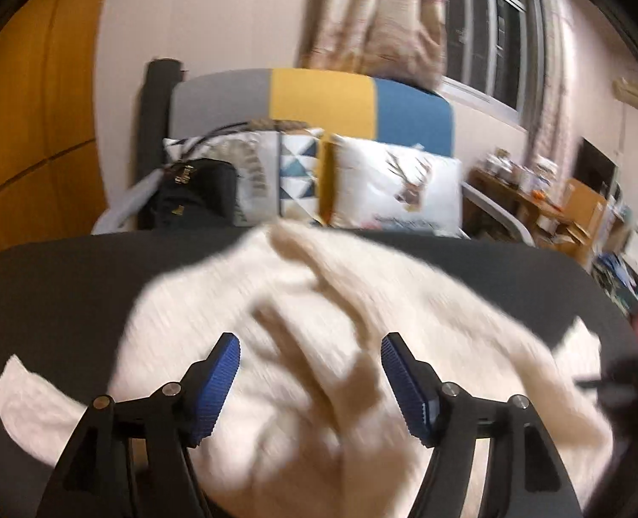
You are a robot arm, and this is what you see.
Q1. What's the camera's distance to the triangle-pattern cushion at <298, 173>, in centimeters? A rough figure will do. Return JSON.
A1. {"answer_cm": 76}

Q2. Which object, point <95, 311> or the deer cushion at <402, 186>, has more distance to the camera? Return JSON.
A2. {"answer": "deer cushion at <402, 186>"}

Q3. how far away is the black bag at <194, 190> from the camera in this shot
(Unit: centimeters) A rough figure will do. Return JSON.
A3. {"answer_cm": 65}

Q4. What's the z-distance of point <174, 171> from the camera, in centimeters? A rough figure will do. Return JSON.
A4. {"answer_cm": 67}

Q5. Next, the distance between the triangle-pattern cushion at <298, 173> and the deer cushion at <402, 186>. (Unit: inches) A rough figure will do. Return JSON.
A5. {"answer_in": 13}

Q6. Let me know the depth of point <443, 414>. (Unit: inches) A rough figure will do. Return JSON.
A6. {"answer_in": 3}

